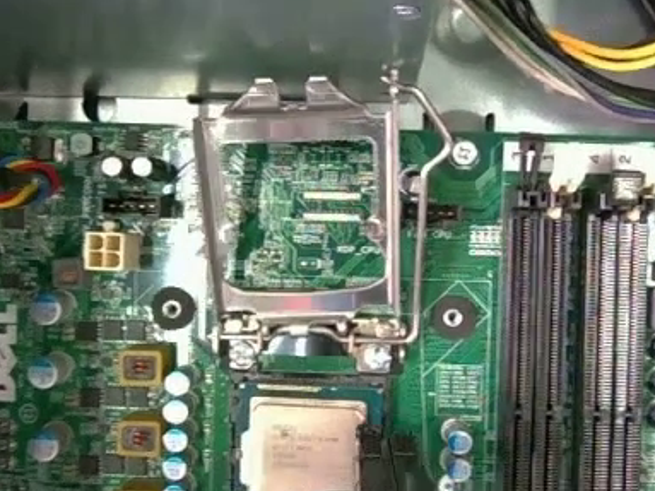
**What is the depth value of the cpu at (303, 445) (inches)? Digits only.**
6.9

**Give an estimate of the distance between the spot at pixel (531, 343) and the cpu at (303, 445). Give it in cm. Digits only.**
6.5

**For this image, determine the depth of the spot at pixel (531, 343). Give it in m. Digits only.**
0.176

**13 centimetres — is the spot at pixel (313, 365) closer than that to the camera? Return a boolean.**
False

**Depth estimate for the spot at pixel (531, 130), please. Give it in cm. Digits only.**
18.9

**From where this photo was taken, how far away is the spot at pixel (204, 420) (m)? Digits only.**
0.185

